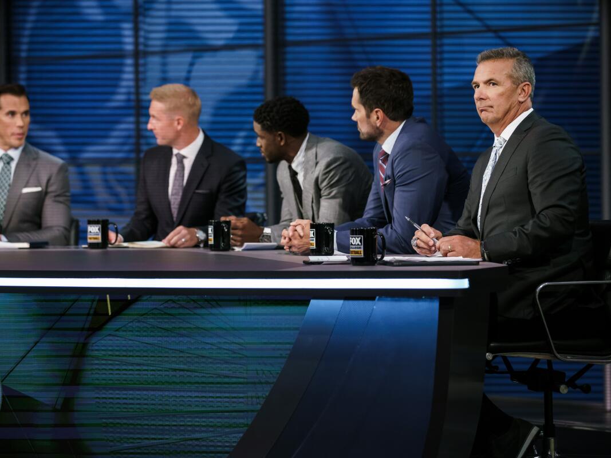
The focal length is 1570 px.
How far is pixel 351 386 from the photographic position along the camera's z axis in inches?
166

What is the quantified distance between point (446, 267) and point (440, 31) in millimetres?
5978

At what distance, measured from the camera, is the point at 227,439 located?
4390mm

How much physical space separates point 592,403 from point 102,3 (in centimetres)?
425

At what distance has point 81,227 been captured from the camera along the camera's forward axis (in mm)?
10657

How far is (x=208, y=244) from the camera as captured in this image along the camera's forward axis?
23.2ft

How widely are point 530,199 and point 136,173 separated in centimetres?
571

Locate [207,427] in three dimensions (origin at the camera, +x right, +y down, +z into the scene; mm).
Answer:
(-276, 560, 4405)

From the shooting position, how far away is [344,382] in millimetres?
4227

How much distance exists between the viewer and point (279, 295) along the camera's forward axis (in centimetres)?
418

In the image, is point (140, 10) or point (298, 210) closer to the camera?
point (298, 210)

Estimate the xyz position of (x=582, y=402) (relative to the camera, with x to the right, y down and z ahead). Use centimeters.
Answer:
(164, 103, 928)

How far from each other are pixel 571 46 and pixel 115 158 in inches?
126

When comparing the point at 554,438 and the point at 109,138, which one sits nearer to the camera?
the point at 554,438

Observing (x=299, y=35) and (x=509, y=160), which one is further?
(x=299, y=35)

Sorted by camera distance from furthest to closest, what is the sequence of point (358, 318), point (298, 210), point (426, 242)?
point (298, 210) → point (426, 242) → point (358, 318)

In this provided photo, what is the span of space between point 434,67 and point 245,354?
5811 mm

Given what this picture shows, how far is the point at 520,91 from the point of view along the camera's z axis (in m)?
5.55

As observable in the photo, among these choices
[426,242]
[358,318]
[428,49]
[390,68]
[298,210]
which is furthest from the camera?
[428,49]

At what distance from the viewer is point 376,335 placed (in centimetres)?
417

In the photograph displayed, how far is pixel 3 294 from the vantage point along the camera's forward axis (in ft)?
14.5

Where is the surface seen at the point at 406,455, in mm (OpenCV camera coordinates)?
(261, 589, 4064)

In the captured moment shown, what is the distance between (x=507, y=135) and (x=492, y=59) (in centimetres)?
29
